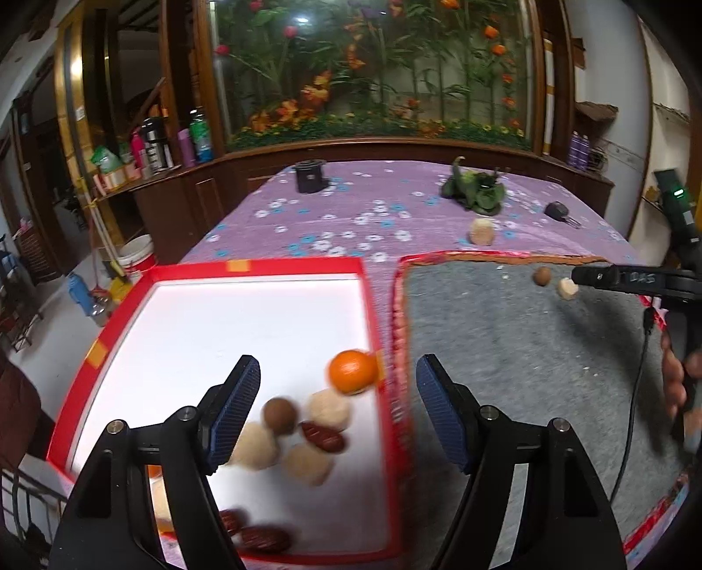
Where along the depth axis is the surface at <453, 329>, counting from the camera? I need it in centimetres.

21.9 cm

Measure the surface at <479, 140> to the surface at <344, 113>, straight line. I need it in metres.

0.742 m

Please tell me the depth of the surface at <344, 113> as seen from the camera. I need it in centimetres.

119.4 cm

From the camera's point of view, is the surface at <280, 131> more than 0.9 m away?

Yes

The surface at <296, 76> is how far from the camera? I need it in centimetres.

105.5 cm

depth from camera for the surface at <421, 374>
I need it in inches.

4.1 in

